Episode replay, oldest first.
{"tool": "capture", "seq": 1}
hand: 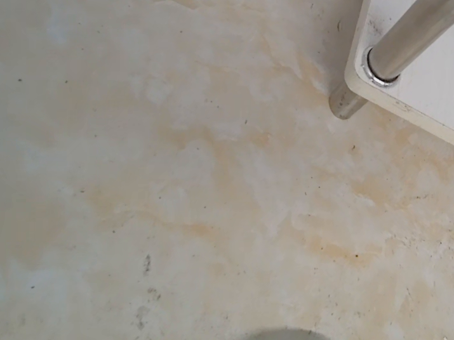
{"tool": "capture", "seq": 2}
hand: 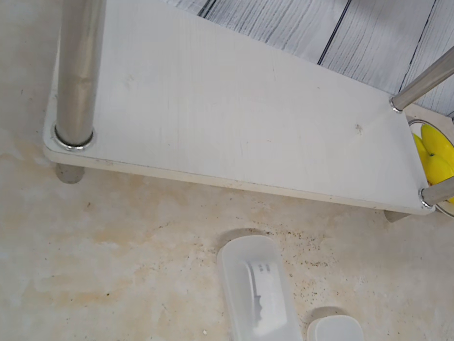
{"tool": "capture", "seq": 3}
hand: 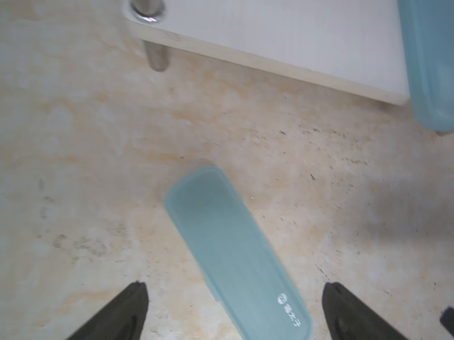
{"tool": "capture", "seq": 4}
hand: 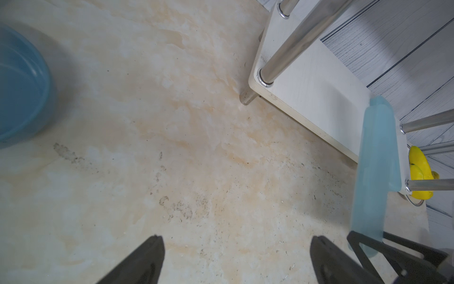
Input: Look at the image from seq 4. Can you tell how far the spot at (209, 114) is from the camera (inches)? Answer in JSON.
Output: {"value_in": 10.2}
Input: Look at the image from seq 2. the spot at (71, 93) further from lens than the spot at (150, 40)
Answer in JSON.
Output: {"value": false}
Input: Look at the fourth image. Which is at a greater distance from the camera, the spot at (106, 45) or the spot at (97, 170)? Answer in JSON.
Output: {"value": "spot at (106, 45)"}
